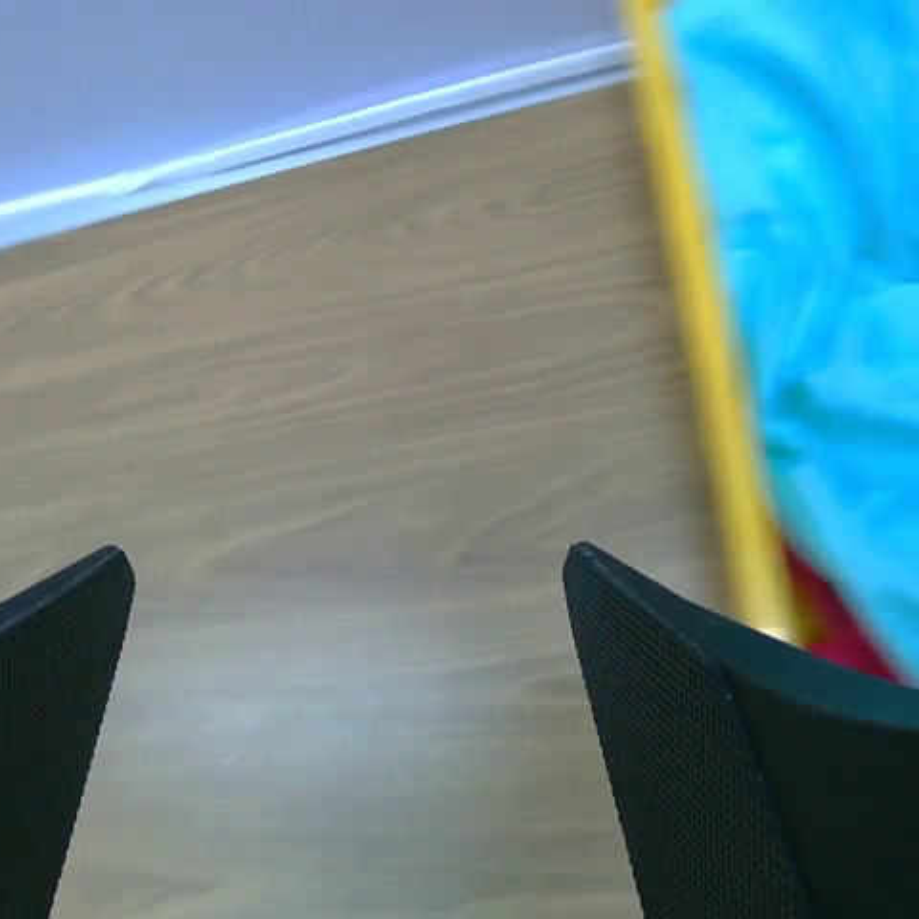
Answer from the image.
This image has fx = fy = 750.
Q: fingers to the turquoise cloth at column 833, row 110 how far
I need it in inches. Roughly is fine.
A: Roughly 11 inches
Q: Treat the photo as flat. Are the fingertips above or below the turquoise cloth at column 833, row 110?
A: Below
